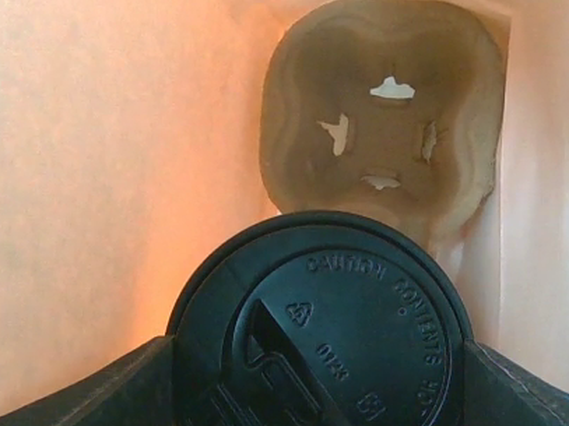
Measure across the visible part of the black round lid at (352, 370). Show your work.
Real size: about 7.5 cm
Edges: (175, 370), (462, 370)
Size in the image = 462 - 175 = 287 px
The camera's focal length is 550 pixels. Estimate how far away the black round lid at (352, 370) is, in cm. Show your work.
Depth = focal length * real size / size in the image = 550 * 7.5 / 287 = 14.4 cm
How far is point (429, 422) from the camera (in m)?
0.144
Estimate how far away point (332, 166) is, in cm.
22.1
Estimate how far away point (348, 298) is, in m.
0.145
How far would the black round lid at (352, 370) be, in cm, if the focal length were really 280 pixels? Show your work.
Depth = focal length * real size / size in the image = 280 * 7.5 / 287 = 7.3 cm
